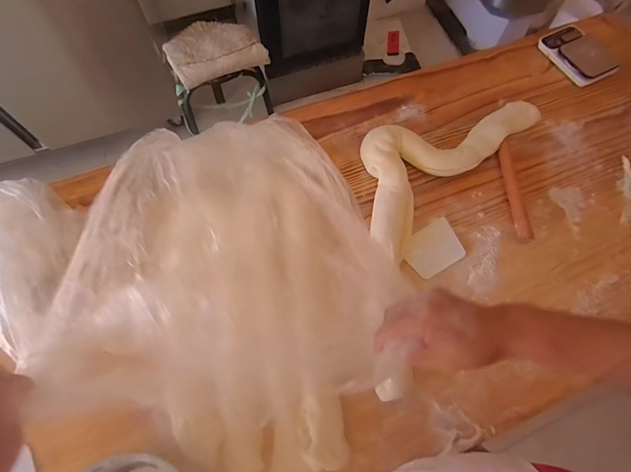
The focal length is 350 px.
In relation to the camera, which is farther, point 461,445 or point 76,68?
point 76,68

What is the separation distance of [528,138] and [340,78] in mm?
1082

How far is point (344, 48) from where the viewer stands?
1537 mm

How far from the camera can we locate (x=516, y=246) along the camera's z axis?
699mm

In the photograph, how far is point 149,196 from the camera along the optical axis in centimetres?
41.4

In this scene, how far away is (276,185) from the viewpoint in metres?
0.62

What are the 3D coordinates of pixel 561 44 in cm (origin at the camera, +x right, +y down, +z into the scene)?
(58.5, -45.7, 82.7)

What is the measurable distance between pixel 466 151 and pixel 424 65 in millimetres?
1227

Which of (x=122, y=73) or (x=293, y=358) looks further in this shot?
(x=122, y=73)

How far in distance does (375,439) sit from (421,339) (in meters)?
0.35

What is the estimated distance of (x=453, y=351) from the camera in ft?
1.02

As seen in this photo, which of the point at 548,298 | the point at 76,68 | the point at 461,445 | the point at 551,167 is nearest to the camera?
the point at 461,445

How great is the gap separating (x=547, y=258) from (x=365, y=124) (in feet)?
1.59

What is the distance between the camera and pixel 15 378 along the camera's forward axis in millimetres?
324

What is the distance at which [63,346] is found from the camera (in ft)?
1.23

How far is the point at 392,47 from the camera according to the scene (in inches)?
68.36

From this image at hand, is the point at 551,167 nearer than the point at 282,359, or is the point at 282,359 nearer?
the point at 282,359

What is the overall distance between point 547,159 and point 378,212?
0.41 meters

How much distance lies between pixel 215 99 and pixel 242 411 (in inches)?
57.64

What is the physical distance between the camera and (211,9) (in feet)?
5.90

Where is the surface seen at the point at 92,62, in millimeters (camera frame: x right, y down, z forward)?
(-1088, -847, 1698)

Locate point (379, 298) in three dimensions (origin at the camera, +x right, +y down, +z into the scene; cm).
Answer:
(10.5, 10.2, 56.6)

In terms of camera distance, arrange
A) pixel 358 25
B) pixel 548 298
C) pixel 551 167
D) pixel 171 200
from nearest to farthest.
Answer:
1. pixel 171 200
2. pixel 548 298
3. pixel 551 167
4. pixel 358 25
